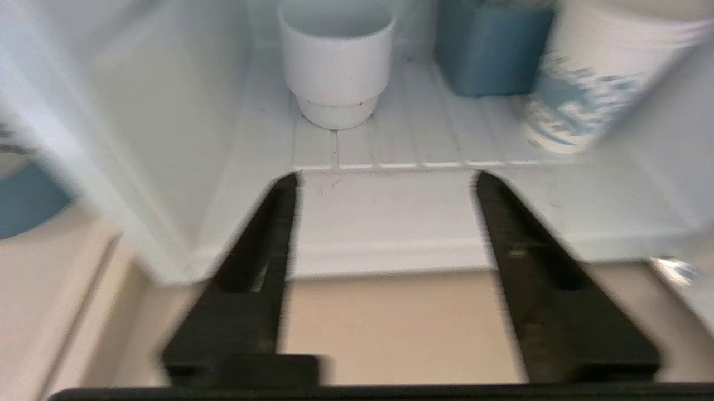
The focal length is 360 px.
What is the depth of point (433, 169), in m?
0.27
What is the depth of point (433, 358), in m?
0.23
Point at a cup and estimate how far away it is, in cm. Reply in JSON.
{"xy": [336, 64], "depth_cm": 23.8}
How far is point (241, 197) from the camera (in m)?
0.25
